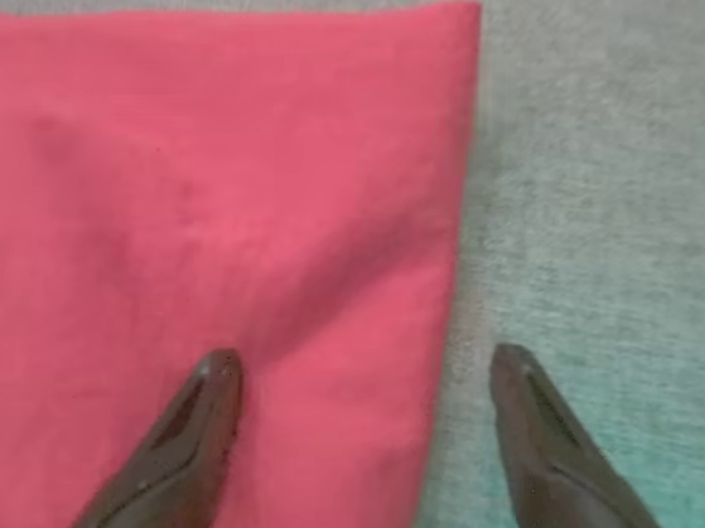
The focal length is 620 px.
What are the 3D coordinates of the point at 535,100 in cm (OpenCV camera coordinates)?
(3.7, -3.3, 12.7)

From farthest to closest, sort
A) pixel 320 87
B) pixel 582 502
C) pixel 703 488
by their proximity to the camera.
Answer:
pixel 320 87 → pixel 703 488 → pixel 582 502

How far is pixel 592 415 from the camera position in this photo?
0.102 meters

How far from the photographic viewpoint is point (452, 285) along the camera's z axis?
110 millimetres

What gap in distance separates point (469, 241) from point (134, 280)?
61 millimetres

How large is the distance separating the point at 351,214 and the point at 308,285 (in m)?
0.014

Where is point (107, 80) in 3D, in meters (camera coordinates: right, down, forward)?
(-0.048, -0.036, 0.124)

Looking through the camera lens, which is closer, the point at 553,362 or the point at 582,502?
the point at 582,502

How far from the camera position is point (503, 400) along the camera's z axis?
94 mm

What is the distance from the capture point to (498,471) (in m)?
0.100

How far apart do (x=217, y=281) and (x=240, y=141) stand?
0.028 metres

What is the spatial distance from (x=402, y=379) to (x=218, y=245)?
0.131ft

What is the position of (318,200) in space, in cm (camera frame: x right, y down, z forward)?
(-0.6, -1.1, 11.0)

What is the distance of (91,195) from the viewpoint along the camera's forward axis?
0.368ft

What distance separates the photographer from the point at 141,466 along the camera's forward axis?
0.080 metres

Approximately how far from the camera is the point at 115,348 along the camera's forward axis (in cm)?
10.3

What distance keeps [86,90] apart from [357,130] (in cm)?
5.5

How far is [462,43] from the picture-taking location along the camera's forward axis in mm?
117

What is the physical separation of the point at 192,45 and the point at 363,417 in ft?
0.259

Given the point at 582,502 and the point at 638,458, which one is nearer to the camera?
the point at 582,502

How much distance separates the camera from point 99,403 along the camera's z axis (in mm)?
99

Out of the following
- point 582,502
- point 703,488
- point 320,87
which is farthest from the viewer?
point 320,87
